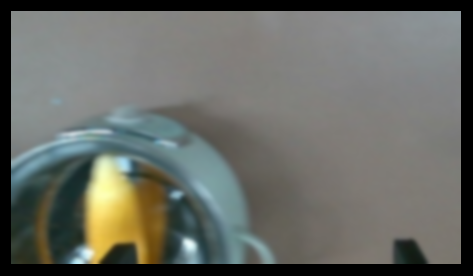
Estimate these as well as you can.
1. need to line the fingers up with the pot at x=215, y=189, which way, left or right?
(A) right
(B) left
(B)
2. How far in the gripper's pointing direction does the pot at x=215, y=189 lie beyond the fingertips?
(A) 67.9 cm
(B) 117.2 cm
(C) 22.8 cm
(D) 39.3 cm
(C)
